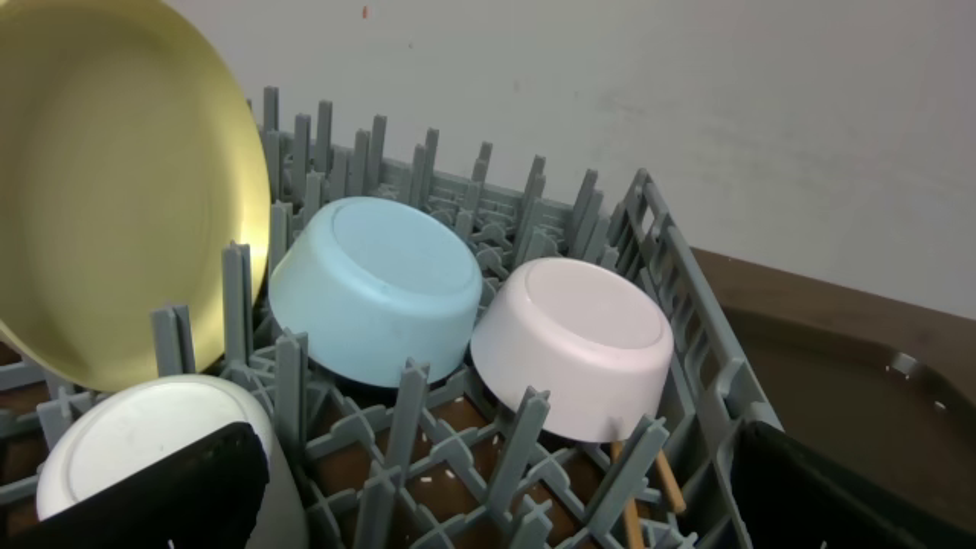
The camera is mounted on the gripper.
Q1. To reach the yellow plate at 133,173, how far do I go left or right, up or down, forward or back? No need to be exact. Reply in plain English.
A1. 7 inches left, 0 inches up and 7 inches forward.

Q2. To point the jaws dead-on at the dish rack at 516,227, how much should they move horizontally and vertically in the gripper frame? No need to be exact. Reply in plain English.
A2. Move 1 inch right and 4 inches down.

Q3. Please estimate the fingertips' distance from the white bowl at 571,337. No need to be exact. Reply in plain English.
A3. That's about 6 inches.

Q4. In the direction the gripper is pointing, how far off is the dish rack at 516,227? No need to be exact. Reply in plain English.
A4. The dish rack at 516,227 is 16 inches ahead.

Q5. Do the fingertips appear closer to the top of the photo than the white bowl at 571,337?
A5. No.

